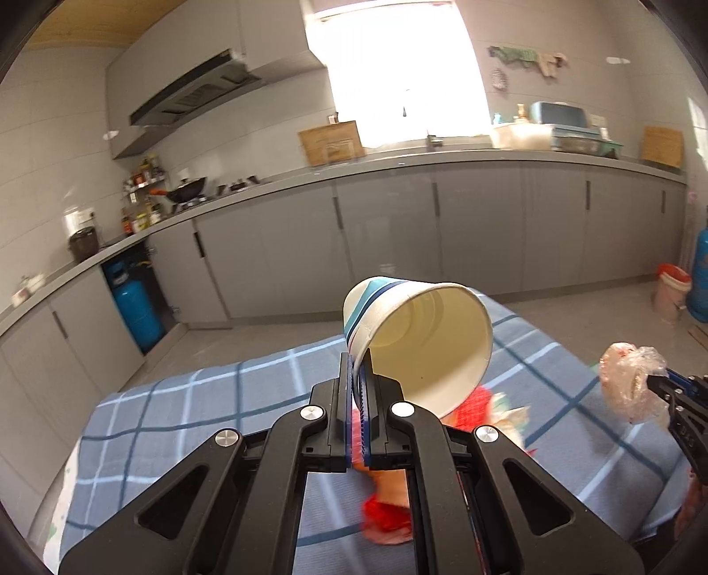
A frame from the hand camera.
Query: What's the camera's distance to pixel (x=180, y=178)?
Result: approximately 1749 mm
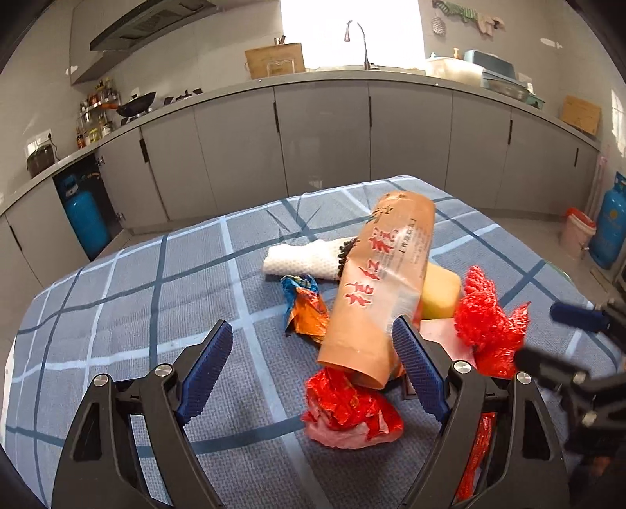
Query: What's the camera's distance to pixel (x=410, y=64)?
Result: approximately 1127 mm
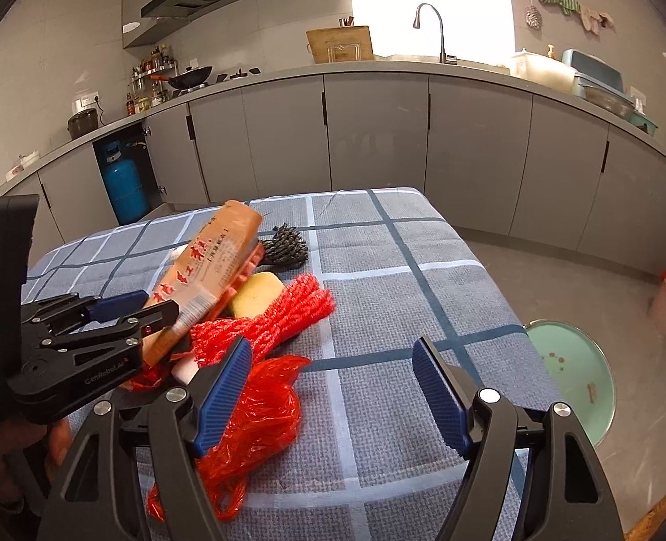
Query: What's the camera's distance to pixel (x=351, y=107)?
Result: approximately 987 mm
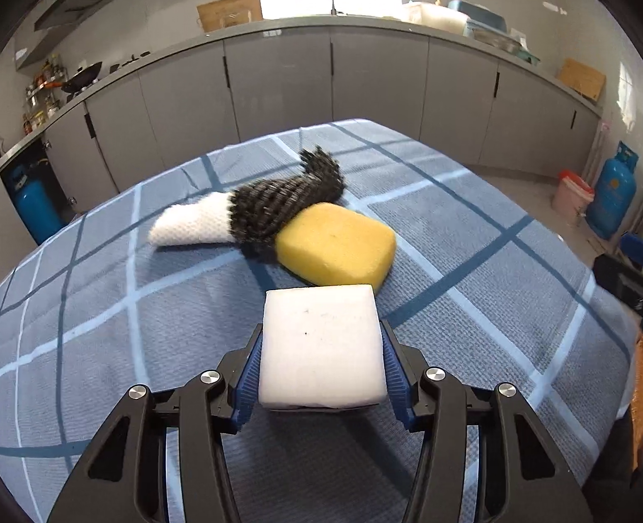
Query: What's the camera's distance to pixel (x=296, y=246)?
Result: approximately 156 mm
